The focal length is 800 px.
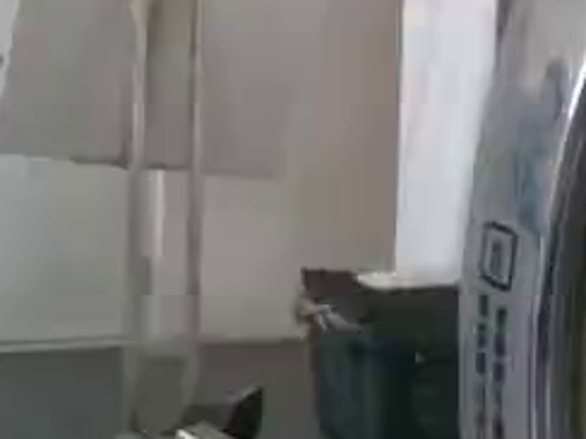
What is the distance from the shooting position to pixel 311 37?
1.71 m

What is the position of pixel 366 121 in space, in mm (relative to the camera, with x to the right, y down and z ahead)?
(368, -480, 3882)

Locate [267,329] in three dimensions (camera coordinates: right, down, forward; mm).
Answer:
(-103, 511, 3744)

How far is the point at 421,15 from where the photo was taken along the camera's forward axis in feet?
7.01

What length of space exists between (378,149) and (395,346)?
7.972ft

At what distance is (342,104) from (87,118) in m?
2.46

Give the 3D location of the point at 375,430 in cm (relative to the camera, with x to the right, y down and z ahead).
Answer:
(17.0, 42.3, 158.9)

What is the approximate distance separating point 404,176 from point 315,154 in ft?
5.22

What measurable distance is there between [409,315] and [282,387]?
133.2cm

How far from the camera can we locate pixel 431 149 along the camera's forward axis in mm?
2072

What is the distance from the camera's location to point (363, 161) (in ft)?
12.75

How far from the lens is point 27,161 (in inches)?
144.79

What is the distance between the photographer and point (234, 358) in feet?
10.95

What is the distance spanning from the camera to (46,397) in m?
2.86

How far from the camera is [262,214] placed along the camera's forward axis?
3.71 m

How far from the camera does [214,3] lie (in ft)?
5.09
